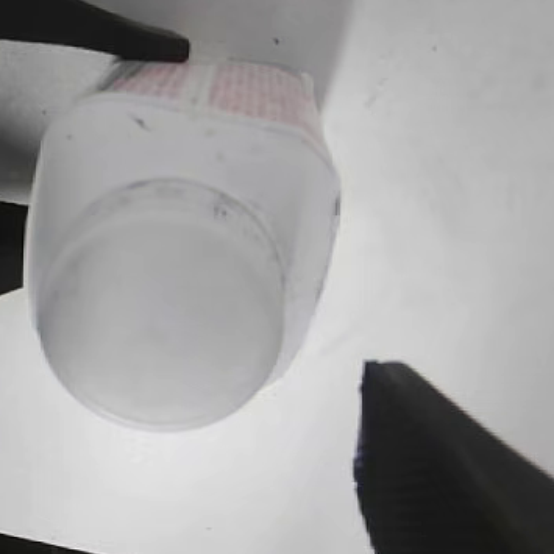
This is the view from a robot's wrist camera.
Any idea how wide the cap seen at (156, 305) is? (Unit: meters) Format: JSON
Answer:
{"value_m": 0.037}
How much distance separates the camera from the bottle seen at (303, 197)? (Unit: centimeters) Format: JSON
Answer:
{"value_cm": 13.4}
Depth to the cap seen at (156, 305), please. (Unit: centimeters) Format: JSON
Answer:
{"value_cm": 11.6}
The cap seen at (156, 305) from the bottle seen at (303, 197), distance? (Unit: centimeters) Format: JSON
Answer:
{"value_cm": 3.6}
